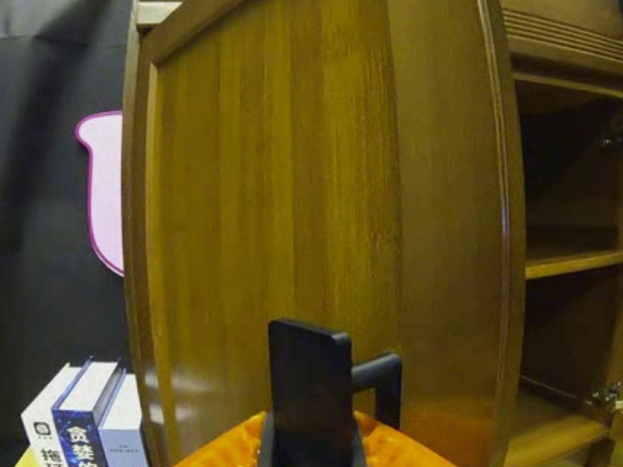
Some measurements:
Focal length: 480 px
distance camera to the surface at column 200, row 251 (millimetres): 268
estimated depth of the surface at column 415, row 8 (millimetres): 136
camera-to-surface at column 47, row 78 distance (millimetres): 589
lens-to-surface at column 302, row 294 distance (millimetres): 193
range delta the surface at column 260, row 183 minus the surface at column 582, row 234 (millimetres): -343
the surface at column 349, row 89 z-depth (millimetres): 165
